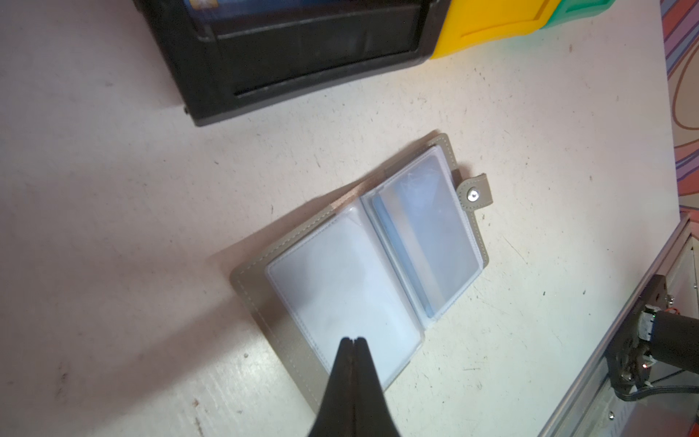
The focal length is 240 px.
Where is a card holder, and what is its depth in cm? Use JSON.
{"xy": [370, 270], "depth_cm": 14.0}
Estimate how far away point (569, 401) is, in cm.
26.5
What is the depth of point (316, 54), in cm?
9.5
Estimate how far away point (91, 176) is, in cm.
9.2
